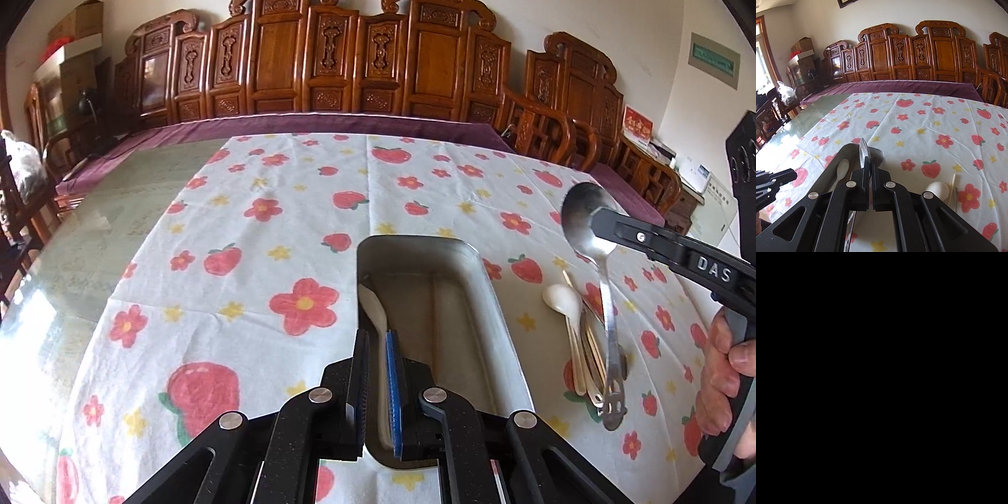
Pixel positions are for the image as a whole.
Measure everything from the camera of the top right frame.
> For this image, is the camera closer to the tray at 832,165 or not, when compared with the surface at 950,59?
Yes
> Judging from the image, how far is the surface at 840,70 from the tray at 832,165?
Best guess: 1602 mm.
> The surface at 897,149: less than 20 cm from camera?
No
